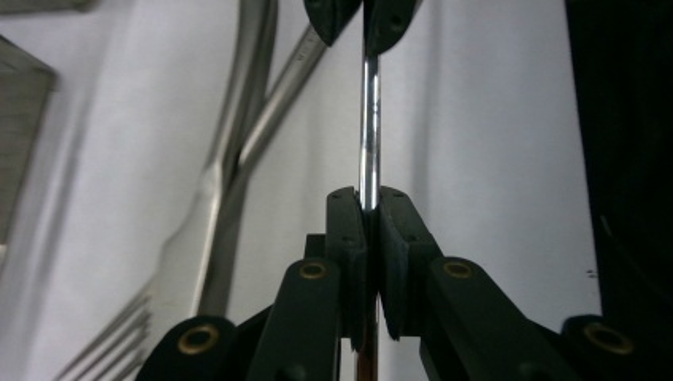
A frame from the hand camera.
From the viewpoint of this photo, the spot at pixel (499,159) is 0.14 m away.
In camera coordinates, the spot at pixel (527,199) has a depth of 0.13 m.
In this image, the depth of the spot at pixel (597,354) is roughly 0.05 m.
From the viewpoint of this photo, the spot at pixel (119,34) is 0.19 m away.
